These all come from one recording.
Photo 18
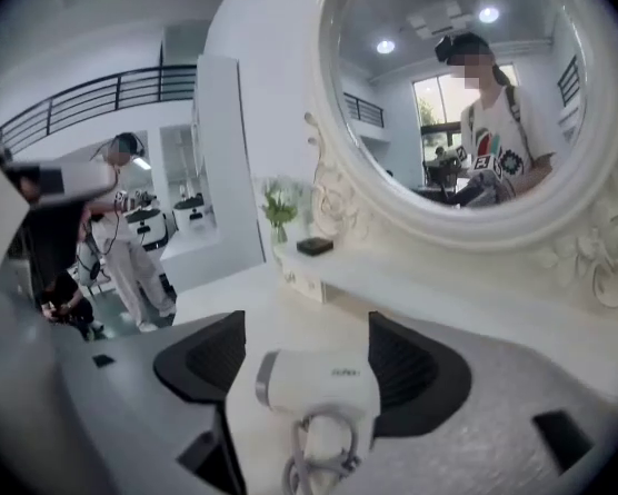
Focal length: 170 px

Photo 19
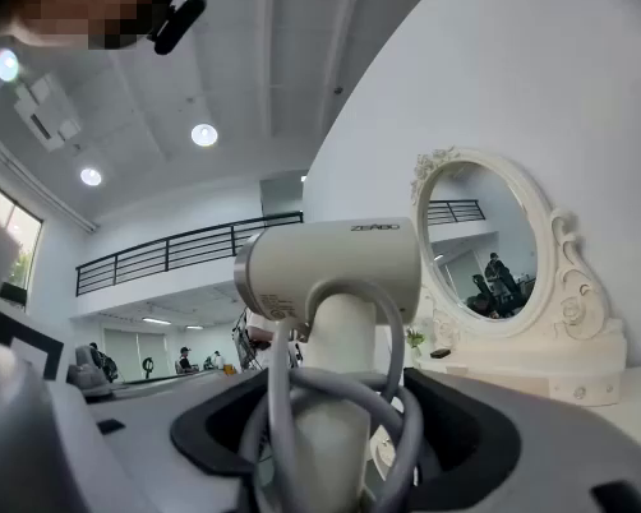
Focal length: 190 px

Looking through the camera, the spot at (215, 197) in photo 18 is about 828 mm away.
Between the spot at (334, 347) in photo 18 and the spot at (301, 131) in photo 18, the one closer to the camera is the spot at (334, 347) in photo 18.
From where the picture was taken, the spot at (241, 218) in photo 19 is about 4471 mm away.
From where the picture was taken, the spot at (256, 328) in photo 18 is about 312 mm away.
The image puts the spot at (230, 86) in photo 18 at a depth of 674 mm.
